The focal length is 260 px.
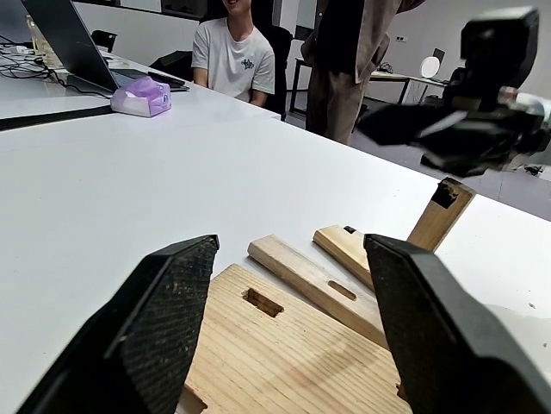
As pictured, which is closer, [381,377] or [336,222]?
[381,377]

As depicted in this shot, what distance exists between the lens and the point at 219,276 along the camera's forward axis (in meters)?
0.234

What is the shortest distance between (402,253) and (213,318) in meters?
0.166

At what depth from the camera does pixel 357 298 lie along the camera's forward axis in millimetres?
243

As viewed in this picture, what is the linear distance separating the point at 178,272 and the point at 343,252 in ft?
0.822

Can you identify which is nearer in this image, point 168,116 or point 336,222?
point 336,222

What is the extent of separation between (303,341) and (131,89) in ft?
2.231

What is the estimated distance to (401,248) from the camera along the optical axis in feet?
0.245

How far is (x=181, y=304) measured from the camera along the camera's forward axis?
2.81 inches

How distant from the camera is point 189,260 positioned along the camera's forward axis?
78 mm

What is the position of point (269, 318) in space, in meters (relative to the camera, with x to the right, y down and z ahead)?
(-0.011, 0.076, 0.208)

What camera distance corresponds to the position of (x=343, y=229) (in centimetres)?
34.0

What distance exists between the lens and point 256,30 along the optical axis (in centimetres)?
111.5

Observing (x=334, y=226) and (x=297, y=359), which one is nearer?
(x=297, y=359)

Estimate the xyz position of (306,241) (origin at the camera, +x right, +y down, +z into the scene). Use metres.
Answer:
(0.031, 0.023, 0.332)

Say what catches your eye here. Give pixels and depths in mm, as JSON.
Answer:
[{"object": "board", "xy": [284, 361], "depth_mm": 181}]

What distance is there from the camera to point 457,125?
0.168 meters

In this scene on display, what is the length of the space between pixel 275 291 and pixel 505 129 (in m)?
0.209
